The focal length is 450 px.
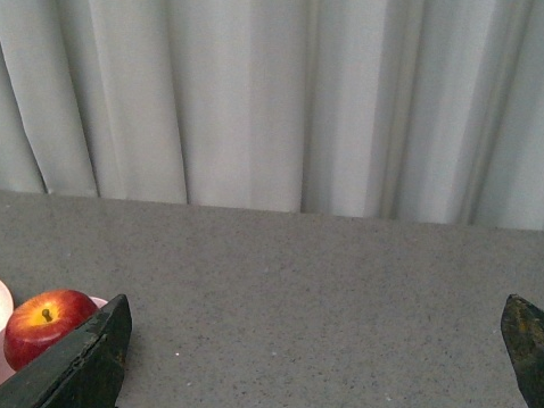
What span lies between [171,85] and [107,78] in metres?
0.081

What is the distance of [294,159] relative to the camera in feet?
2.125

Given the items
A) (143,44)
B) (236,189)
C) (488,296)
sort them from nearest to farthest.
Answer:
(488,296) → (143,44) → (236,189)

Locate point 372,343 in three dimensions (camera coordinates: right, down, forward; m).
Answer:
(0.102, 0.142, 0.459)

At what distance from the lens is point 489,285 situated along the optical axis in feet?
1.765

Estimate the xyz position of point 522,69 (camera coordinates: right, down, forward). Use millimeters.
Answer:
(332, -178, 597)

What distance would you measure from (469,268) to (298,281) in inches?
8.52

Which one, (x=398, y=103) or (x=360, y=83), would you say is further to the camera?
(x=398, y=103)

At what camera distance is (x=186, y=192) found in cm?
69.4

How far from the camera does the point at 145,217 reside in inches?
26.02

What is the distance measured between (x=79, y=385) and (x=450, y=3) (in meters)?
0.596

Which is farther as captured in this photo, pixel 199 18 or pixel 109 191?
pixel 109 191

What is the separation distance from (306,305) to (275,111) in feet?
0.835

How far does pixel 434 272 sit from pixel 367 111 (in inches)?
8.73

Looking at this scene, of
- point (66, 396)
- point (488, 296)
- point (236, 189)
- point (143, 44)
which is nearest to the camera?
point (66, 396)

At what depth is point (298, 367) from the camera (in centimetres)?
43.4

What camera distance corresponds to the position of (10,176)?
70.2 centimetres

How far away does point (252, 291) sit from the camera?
0.526 m

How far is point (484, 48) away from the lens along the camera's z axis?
1.761 feet

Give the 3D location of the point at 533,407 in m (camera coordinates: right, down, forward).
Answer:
(0.052, 0.040, 0.089)

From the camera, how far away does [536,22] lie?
563 millimetres

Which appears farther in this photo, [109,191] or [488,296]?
[109,191]

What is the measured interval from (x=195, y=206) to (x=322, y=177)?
0.645ft
